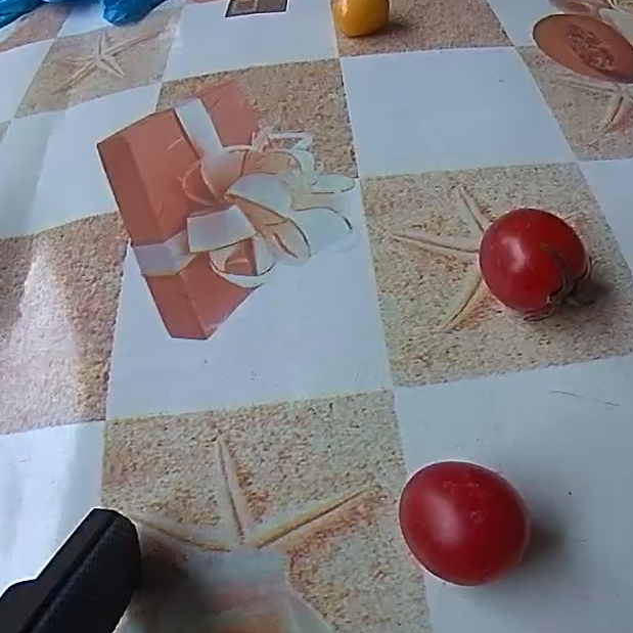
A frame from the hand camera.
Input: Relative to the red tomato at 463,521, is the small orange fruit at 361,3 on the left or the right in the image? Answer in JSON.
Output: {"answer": "left"}
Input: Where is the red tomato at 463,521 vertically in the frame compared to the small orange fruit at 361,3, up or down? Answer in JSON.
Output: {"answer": "down"}
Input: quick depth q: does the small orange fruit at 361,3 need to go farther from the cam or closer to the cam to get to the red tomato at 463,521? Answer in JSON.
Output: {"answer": "closer"}
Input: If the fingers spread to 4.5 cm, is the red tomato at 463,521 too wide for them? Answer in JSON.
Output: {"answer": false}
